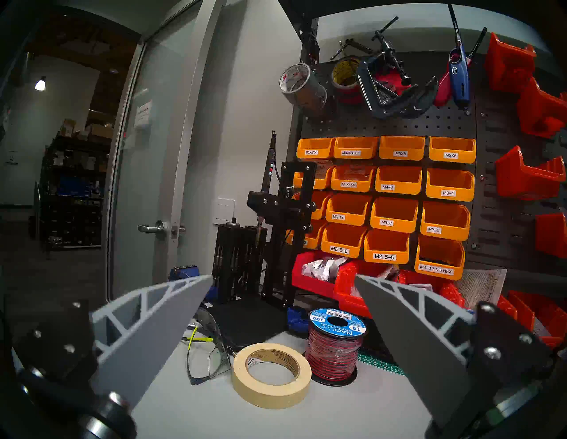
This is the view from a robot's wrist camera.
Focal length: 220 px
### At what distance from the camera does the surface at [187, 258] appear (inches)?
About 42 inches.

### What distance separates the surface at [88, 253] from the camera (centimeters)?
Maybe 269 centimeters.

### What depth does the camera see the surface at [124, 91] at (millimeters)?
The depth is 1380 millimeters.

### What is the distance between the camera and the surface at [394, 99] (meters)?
I'd say 0.37 meters.

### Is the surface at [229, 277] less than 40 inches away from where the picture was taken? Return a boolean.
True

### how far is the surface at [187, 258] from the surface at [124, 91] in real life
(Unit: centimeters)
My estimate is 141 centimeters.

